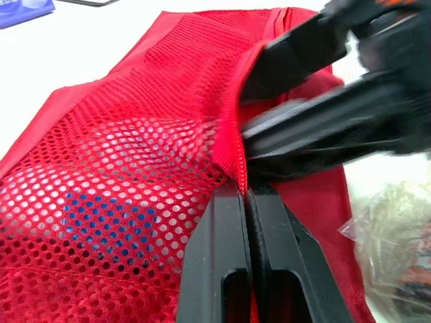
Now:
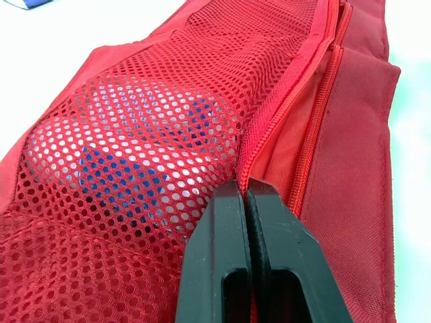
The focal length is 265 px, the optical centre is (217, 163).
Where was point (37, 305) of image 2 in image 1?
out of view
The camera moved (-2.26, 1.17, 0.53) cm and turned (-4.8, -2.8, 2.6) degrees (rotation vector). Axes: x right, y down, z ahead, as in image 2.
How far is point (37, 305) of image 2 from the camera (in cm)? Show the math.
Same point in image 1: out of view, so can't triangulate
Depth ≈ 7.4 cm
